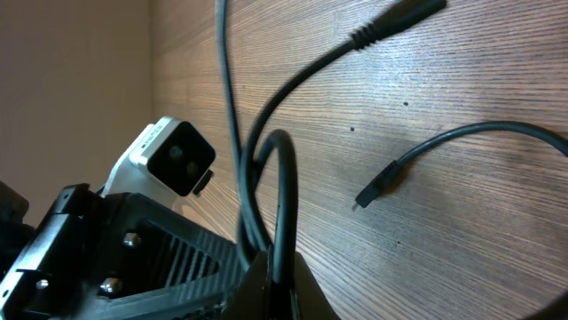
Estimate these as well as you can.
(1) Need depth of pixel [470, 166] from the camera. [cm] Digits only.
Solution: 18.1
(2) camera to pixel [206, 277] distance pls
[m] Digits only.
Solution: 0.121
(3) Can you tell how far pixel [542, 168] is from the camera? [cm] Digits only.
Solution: 15.4
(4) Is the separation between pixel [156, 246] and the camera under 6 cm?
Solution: no
